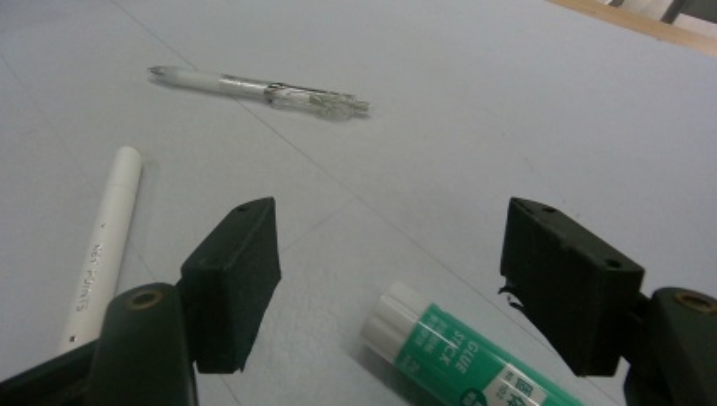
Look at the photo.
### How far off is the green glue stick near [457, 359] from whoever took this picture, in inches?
4

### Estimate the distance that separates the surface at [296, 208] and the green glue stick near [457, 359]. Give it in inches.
4

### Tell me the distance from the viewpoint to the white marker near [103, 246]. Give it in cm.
15

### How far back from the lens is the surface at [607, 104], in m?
0.24

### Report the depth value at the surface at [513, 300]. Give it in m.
0.15

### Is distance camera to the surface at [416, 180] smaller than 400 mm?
yes

